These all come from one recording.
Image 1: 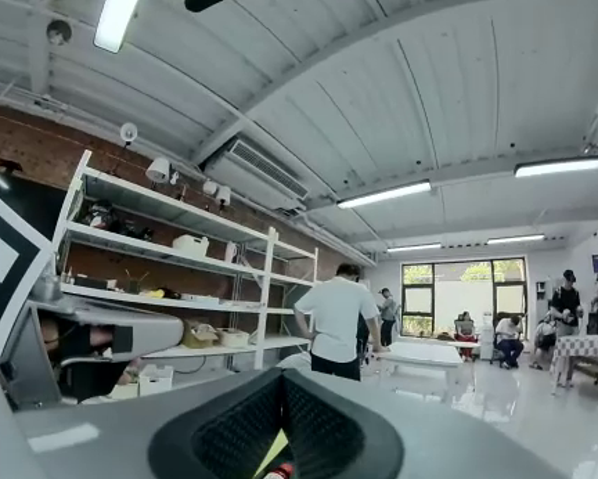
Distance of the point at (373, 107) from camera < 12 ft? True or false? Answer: True.
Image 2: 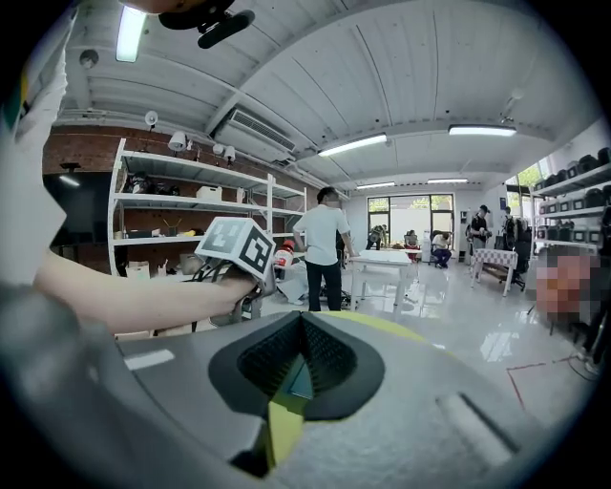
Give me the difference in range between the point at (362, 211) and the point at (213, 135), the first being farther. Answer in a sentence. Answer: Seen from the camera, the point at (362, 211) lies further off than the point at (213, 135) by about 10.8 ft.
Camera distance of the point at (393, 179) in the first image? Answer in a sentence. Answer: The depth of the point at (393, 179) in the first image is 8.7 ft.
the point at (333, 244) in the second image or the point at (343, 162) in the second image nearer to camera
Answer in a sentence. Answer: Of the two, the point at (333, 244) in the second image and the point at (343, 162) in the second image, the one nearest the camera is the point at (333, 244) in the second image.
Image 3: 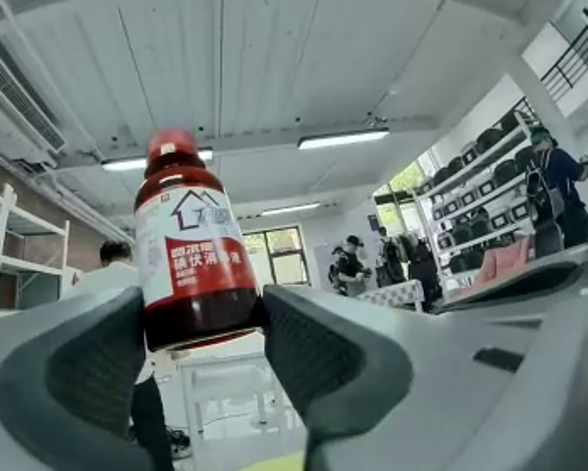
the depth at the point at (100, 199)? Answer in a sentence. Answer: The z-distance from the camera to the point at (100, 199) is 11.0 ft.
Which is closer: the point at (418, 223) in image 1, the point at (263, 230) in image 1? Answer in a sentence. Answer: Of the point at (418, 223) in image 1 and the point at (263, 230) in image 1, the camera is closer to the point at (263, 230) in image 1.
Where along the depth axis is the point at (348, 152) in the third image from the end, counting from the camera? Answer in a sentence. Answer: The range from the camera to the point at (348, 152) in the third image from the end is 7.8 ft.
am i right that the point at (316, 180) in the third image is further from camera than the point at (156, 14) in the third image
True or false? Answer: True.
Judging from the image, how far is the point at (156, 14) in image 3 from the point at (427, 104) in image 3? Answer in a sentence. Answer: The actual distance between the point at (156, 14) in image 3 and the point at (427, 104) in image 3 is close to 11.3 ft.
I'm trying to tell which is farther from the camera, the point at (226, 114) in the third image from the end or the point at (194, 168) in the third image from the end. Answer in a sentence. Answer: Checking the point at (226, 114) in the third image from the end against the point at (194, 168) in the third image from the end, the farther from the camera turns out to be the point at (194, 168) in the third image from the end.
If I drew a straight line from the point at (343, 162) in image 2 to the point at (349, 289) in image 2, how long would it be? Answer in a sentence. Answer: The point at (343, 162) in image 2 and the point at (349, 289) in image 2 sit about 9.6 ft from each other.
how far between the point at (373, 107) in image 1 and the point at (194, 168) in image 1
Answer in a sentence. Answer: Measured in 3D, the distance from the point at (373, 107) in image 1 to the point at (194, 168) in image 1 is 6.6 ft.
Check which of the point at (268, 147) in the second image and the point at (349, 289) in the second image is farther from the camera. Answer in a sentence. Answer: Of the point at (268, 147) in the second image and the point at (349, 289) in the second image, the camera is farther from the point at (349, 289) in the second image.
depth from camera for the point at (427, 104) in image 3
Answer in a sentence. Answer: The z-distance from the camera to the point at (427, 104) in image 3 is 10.6 ft.
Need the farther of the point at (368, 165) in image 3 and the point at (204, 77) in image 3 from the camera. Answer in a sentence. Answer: Checking the point at (368, 165) in image 3 against the point at (204, 77) in image 3, the farther from the camera turns out to be the point at (368, 165) in image 3.
